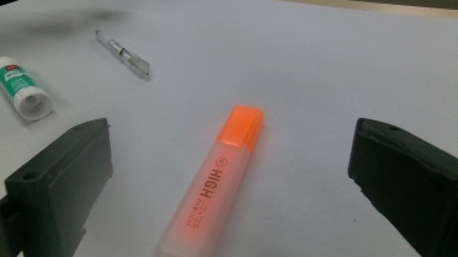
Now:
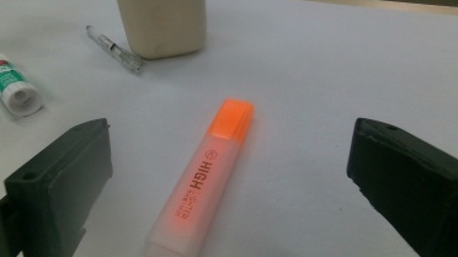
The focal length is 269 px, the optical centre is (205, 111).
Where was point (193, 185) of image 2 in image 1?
[204, 193]
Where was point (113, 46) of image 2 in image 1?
[122, 50]
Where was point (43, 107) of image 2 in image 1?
[53, 112]
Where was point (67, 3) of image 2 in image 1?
[76, 7]
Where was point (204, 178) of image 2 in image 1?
[215, 187]
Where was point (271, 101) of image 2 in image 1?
[281, 107]
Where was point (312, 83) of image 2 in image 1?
[322, 89]
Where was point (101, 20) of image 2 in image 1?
[110, 24]
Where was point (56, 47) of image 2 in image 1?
[65, 51]
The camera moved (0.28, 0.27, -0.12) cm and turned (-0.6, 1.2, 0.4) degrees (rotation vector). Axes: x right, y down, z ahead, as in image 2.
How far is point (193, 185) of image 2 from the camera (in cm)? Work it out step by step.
Match in image 1: (204, 193)
Lens distortion: small
Corrected for the turn = (204, 193) rotated by (0.6, -1.2, -0.4) degrees = (199, 190)
Shift in x = 199 − 193 = 6 px, too small to triangulate
Depth ≈ 14.2 cm
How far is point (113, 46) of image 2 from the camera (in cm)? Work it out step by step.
Match in image 1: (122, 50)
Lens distortion: small
Corrected for the turn = (122, 50) rotated by (0.6, -1.2, -0.4) degrees = (115, 47)
Shift in x = 115 − 113 = 2 px, too small to triangulate
Depth ≈ 28.8 cm
